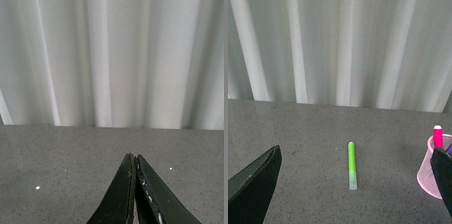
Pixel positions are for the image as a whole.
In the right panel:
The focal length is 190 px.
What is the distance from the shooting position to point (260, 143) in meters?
0.48

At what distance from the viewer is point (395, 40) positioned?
54.2 centimetres

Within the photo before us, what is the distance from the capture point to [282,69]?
25.69 inches

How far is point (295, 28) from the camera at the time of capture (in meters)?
0.53

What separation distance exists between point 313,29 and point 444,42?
393 mm

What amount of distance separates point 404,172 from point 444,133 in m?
0.23

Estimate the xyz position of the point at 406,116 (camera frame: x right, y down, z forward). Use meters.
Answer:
(0.224, 0.015, 0.630)

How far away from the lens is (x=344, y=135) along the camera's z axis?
0.52m

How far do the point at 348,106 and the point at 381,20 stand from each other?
0.954 ft

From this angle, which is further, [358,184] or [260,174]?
[358,184]

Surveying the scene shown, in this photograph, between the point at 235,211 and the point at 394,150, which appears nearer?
the point at 235,211

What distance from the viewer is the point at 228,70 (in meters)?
0.64

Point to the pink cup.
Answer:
[428, 176]

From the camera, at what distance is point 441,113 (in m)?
0.66

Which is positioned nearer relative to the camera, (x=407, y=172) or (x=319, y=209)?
(x=319, y=209)

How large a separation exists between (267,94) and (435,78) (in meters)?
0.58

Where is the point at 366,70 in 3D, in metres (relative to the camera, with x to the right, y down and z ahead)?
(0.087, -0.136, 0.616)

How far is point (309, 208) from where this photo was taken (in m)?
0.34
